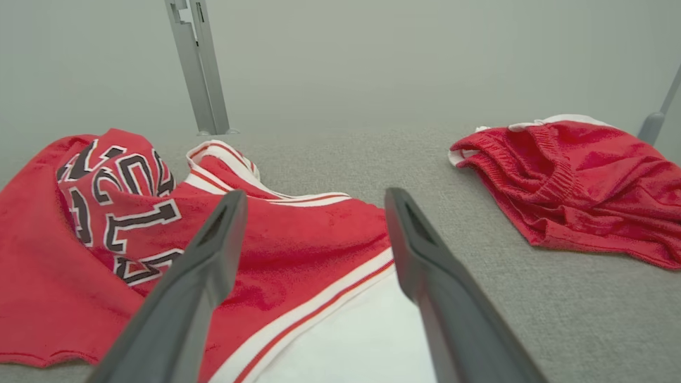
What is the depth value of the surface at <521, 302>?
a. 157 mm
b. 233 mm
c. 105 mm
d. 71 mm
b

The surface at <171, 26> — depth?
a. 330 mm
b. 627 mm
b

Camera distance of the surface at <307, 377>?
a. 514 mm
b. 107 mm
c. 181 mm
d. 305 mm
c

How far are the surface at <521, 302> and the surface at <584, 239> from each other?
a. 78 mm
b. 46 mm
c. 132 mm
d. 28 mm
a

